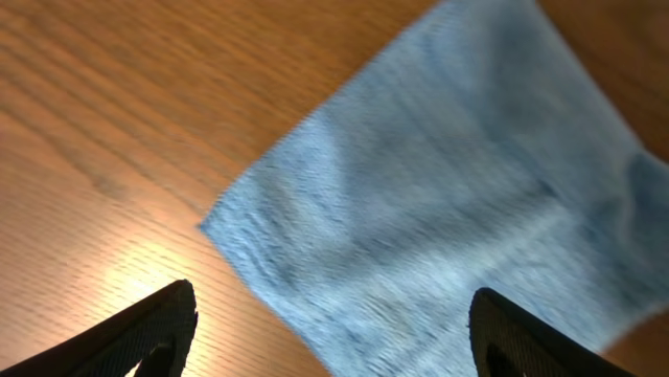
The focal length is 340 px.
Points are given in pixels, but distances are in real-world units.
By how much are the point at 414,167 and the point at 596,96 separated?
128 millimetres

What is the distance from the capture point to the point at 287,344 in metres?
0.209

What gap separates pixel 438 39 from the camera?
0.208 metres

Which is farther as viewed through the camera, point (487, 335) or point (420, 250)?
point (420, 250)

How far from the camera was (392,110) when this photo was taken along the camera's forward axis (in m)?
0.208

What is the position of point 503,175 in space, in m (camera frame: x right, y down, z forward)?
(0.109, -0.007, 0.214)

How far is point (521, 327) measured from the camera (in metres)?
0.071

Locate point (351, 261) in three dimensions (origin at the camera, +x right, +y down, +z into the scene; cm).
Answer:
(1.3, 4.6, 21.0)

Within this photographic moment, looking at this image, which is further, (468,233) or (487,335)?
(468,233)

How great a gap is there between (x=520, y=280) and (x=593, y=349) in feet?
0.232

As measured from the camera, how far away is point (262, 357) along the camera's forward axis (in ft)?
0.684

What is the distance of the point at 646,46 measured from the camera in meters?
0.218

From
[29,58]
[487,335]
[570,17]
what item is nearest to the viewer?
[487,335]

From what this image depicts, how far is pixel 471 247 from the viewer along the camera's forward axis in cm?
21.5

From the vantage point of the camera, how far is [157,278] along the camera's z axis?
20.2 centimetres

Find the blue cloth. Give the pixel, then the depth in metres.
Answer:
[439,189], 0.212 metres

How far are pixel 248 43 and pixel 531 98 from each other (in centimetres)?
17.9

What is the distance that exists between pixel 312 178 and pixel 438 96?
0.093m
